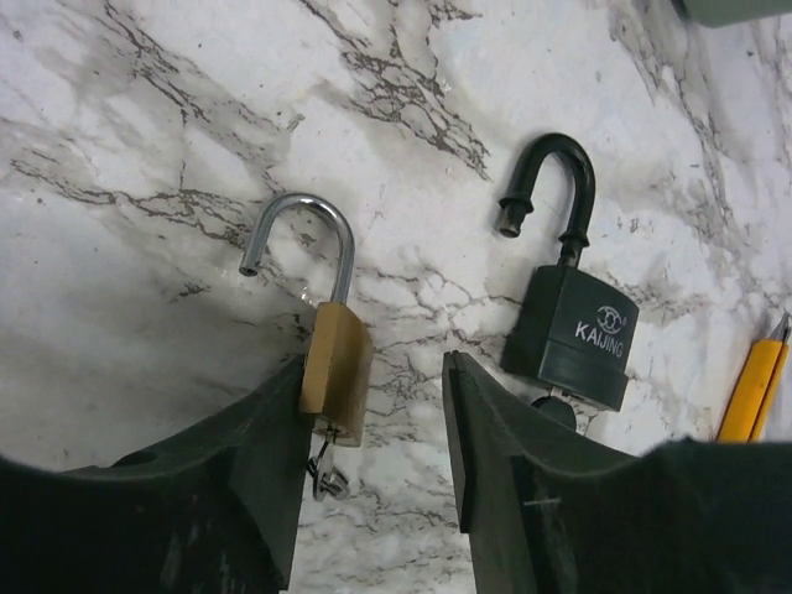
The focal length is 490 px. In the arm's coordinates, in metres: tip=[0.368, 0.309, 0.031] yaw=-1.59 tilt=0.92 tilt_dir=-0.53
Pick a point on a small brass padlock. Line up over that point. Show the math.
Small brass padlock: pixel (337, 369)
Spot straight below the gripper: (373, 361)
Gap right in the image ≈ -0.021 m
Gap up in the image ≈ 0.005 m
Image right, in the arm's axes = (cos(yaw), sin(yaw)) = (cos(-1.59), sin(-1.59)) = (-0.019, -1.000)
Image up, in the arm's axes = (-sin(yaw), cos(yaw)) = (1.000, -0.019)
Move = gap right · image right + gap up · image up = -0.021 · (-0.019, -1.000) + 0.005 · (1.000, -0.019) = (0.005, 0.021) m
Target = tip + move = (0.368, 0.309) + (0.005, 0.021) = (0.373, 0.330) m
Length of the move = √(0.005² + 0.021²) = 0.022 m
Lined up before moving (within 0.02 m)? 0.022 ≥ 0.02, so no
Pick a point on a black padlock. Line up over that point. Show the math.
Black padlock: pixel (572, 334)
Spot straight below the gripper: (373, 361)
Gap right in the image ≈ 0.083 m
Gap up in the image ≈ 0.001 m
Image right, in the arm's axes = (cos(yaw), sin(yaw)) = (cos(-1.59), sin(-1.59)) = (-0.019, -1.000)
Image up, in the arm's axes = (-sin(yaw), cos(yaw)) = (1.000, -0.019)
Move = gap right · image right + gap up · image up = 0.083 · (-0.019, -1.000) + 0.001 · (1.000, -0.019) = (-0.001, -0.083) m
Target = tip + move = (0.368, 0.309) + (-0.001, -0.083) = (0.367, 0.226) m
Length of the move = √((-0.001)² + (-0.083)²) = 0.083 m
Lined up before moving (within 0.02 m)? 0.083 ≥ 0.02, so no
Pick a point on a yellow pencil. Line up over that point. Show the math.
Yellow pencil: pixel (757, 386)
Spot straight below the gripper: (373, 361)
Gap right in the image ≈ 0.301 m
Gap up in the image ≈ -0.061 m
Image right, in the arm's axes = (cos(yaw), sin(yaw)) = (cos(-1.59), sin(-1.59)) = (-0.019, -1.000)
Image up, in the arm's axes = (-sin(yaw), cos(yaw)) = (1.000, -0.019)
Move = gap right · image right + gap up · image up = 0.301 · (-0.019, -1.000) + (-0.061) · (1.000, -0.019) = (-0.067, -0.300) m
Target = tip + move = (0.368, 0.309) + (-0.067, -0.300) = (0.301, 0.009) m
Length of the move = √((-0.067)² + (-0.300)²) = 0.307 m
Lined up before moving (within 0.02 m)? 0.307 ≥ 0.02, so no
